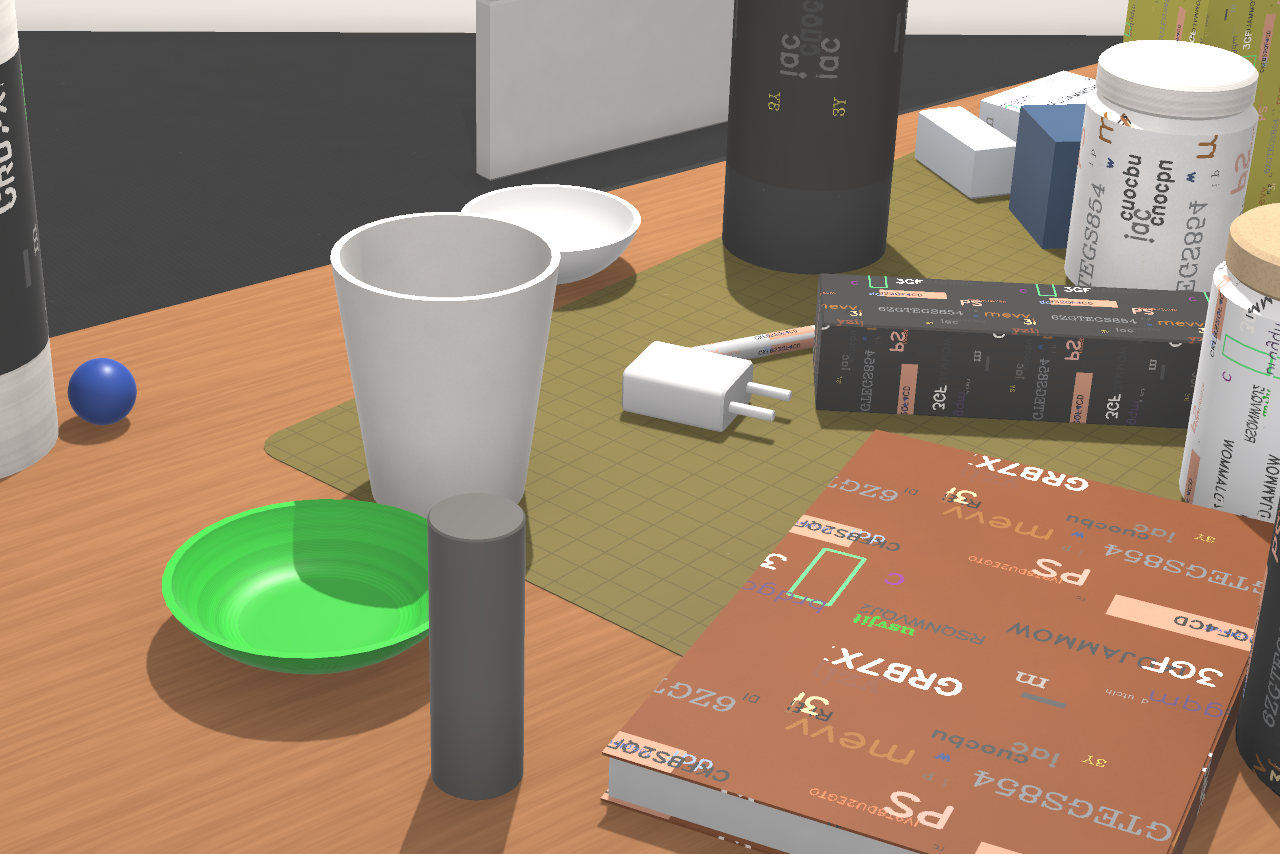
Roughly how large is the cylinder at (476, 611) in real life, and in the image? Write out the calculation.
Real size ~ 9.0 cm
Opposite edges: (476, 493), (476, 799)
Size in the image = 799 - 493 = 306 px
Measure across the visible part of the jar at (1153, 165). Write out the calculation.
Real size ~ 7.1 cm
Opposite edges: (1079, 156), (1247, 178)
Size in the image = sqrt((1247 - 1079)**2 + (178 - 156)**2) = 169 px
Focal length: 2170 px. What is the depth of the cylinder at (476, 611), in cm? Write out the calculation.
Depth = focal length * real size / size in the image = 2170 * 9.0 / 306 = 63.8 cm
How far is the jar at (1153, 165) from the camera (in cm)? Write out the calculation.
Depth = focal length * real size / size in the image = 2170 * 7.1 / 169 = 91.2 cm
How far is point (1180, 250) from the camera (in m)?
0.923
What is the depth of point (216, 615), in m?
0.694
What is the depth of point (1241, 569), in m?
0.719
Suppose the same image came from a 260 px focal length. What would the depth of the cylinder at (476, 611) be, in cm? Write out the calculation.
Depth = focal length * real size / size in the image = 260 * 9.0 / 306 = 7.6 cm
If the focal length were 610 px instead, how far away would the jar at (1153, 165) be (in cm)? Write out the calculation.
Depth = focal length * real size / size in the image = 610 * 7.1 / 169 = 25.6 cm
